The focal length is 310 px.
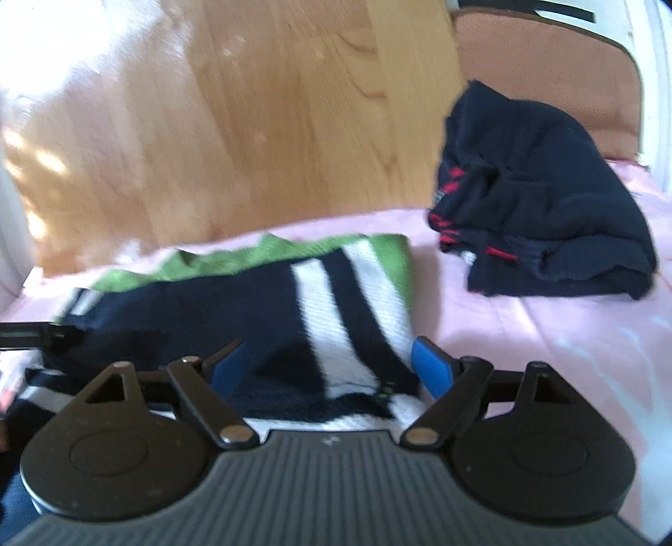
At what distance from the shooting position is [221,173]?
0.324m

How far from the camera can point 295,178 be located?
1.065 ft

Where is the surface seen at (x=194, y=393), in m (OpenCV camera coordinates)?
(-0.037, 0.030, 0.071)

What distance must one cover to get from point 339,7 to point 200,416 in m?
0.348

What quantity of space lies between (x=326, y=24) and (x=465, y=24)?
0.146m

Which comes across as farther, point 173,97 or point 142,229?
point 142,229

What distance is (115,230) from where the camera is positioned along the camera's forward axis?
0.361 metres

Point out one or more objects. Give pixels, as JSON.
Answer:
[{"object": "striped sweater", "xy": [319, 319]}]

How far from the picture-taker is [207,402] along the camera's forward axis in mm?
68

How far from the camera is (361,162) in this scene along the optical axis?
31.2 cm

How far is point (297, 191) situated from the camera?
332mm

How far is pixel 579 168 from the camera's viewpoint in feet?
0.582

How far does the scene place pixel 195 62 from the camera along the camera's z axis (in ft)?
0.836

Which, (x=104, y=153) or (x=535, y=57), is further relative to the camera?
(x=104, y=153)

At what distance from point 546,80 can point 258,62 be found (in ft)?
1.037

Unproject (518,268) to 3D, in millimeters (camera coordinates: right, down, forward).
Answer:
(115, -6, 174)

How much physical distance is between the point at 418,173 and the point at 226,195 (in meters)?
0.215
